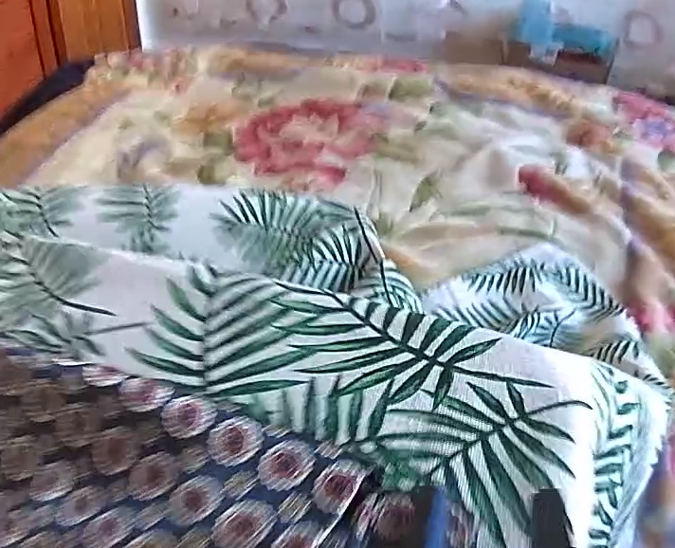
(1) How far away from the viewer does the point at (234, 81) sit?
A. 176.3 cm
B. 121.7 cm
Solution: B.
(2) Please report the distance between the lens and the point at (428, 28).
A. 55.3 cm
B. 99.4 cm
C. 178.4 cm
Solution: C.
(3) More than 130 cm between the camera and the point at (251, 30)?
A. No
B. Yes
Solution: B.
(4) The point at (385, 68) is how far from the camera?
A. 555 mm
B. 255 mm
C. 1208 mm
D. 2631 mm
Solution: C.
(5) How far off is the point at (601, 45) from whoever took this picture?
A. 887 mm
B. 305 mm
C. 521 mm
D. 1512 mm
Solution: D.
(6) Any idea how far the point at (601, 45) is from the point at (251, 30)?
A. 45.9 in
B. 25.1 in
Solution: A.
